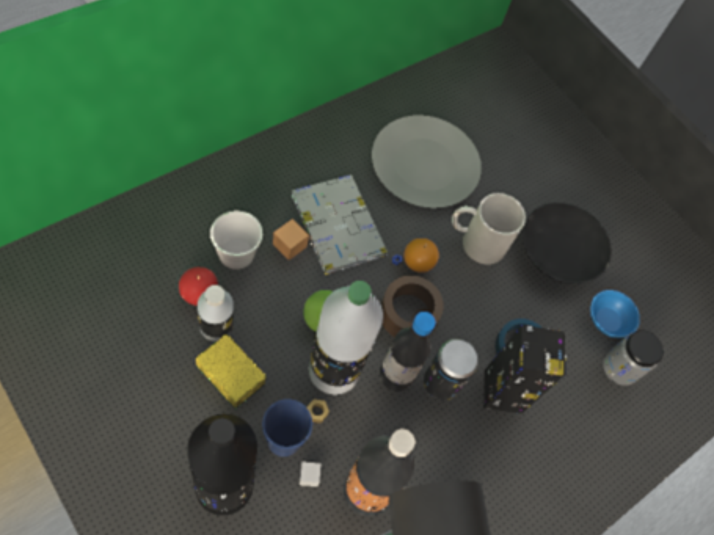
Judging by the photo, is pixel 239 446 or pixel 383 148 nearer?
pixel 239 446

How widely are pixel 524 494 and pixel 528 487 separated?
0.047 ft

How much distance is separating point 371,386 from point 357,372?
93 millimetres

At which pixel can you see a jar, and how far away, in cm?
[633,358], 128.9 cm

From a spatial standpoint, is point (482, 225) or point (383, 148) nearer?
point (482, 225)

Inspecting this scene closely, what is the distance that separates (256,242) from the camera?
135.7cm

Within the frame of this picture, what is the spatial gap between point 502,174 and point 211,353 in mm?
690

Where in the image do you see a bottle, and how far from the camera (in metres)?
(407, 353), 1.179 metres

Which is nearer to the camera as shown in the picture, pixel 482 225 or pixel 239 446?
pixel 239 446

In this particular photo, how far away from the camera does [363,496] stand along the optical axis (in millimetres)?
1116

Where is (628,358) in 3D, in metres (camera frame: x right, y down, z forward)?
(0.462, 0.154, 1.300)

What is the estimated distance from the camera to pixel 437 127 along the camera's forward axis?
1566 mm

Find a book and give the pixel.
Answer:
(338, 225)

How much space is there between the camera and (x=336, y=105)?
1.573m

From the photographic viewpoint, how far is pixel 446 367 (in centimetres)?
121.1

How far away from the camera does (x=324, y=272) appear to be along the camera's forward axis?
1395mm

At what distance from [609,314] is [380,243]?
45.0 cm

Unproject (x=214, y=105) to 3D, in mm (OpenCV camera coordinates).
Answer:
(-252, -286, 1360)

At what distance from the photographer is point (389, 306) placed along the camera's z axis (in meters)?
1.329

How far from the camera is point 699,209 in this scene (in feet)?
4.966
